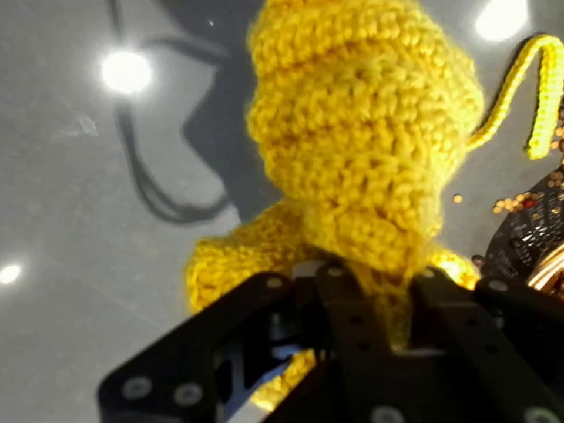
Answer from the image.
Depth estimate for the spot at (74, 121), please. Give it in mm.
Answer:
approximately 327 millimeters
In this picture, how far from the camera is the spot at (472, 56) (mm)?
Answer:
approximately 302 millimeters
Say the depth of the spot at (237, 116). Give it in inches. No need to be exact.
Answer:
approximately 13 inches
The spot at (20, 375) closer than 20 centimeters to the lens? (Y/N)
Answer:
N
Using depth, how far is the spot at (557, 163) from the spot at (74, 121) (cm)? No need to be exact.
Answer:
approximately 36 centimeters
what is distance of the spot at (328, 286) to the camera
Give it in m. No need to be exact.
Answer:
approximately 0.12 meters
